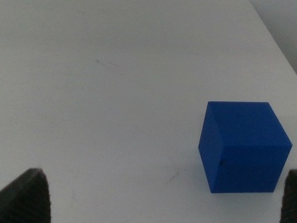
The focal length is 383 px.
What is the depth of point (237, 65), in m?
0.47
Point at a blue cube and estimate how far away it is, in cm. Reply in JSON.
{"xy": [243, 145], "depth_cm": 27.0}
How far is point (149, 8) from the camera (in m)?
0.57
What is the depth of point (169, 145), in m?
0.34
